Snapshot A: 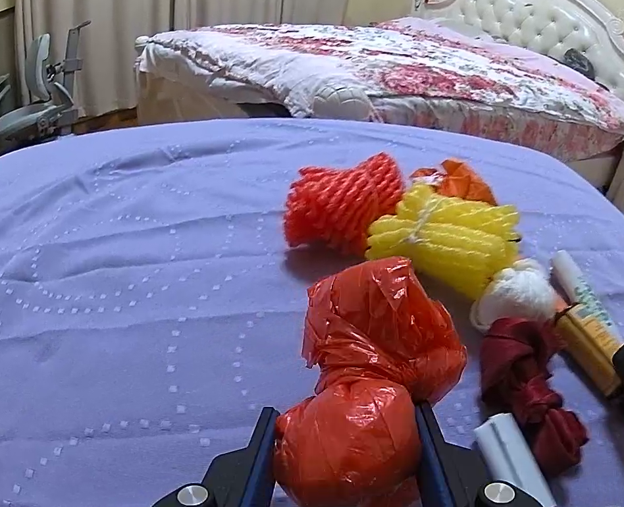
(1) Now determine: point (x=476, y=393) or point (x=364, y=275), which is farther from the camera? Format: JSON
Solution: {"result": "point (x=476, y=393)"}
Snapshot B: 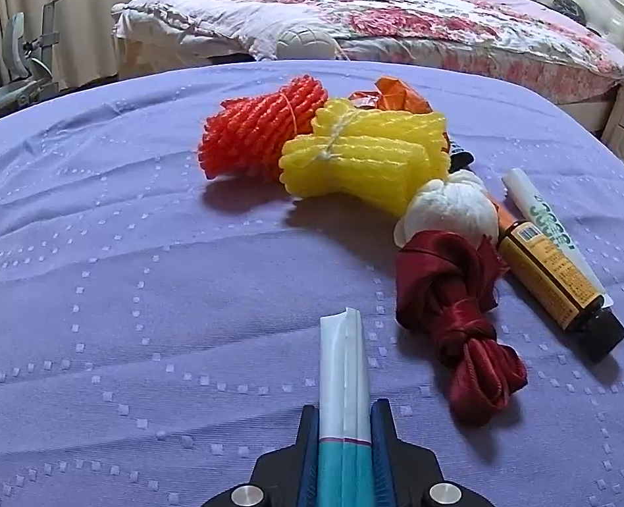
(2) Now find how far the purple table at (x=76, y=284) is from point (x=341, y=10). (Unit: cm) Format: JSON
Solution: {"result_cm": 71.5}
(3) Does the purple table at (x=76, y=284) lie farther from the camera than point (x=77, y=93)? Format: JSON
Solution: {"result": false}
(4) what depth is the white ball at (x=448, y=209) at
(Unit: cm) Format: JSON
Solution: {"result_cm": 15.3}
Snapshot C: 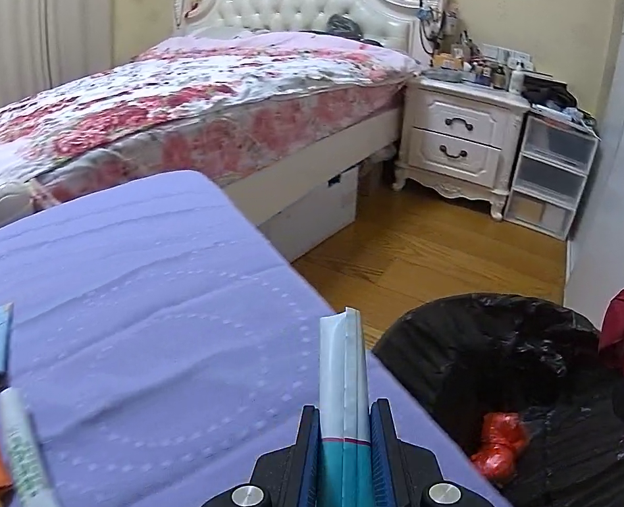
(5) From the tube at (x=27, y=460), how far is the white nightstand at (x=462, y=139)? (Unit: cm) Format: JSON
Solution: {"result_cm": 176.9}
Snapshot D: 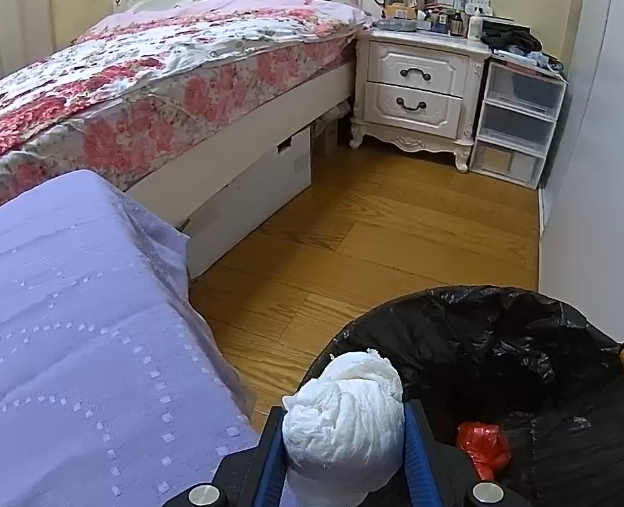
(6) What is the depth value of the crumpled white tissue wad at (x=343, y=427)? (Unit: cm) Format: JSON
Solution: {"result_cm": 9.3}
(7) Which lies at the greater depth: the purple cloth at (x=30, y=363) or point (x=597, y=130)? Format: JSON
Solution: {"result": "point (x=597, y=130)"}
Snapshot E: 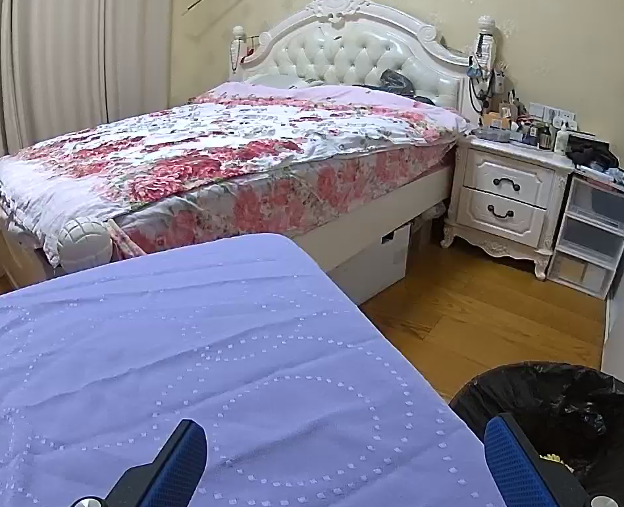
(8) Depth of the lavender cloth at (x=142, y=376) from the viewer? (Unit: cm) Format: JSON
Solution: {"result_cm": 26.6}
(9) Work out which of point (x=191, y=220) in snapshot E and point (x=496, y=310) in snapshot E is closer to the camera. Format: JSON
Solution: {"result": "point (x=191, y=220) in snapshot E"}
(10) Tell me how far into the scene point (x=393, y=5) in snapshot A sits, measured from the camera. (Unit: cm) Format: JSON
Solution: {"result_cm": 283.4}
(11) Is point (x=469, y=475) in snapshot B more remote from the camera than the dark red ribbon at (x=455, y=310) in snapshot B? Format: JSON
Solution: {"result": false}
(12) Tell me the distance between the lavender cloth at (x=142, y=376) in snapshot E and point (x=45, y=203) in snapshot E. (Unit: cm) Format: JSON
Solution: {"result_cm": 59.4}
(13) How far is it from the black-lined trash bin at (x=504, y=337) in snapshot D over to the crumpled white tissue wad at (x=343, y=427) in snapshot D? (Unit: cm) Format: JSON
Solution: {"result_cm": 24.5}
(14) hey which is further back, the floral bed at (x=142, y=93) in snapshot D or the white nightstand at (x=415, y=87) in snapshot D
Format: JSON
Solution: {"result": "white nightstand"}
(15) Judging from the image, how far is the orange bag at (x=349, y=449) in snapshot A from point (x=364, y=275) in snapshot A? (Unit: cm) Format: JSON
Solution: {"result_cm": 5.0}
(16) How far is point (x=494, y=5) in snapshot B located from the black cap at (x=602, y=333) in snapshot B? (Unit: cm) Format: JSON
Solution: {"result_cm": 197.7}
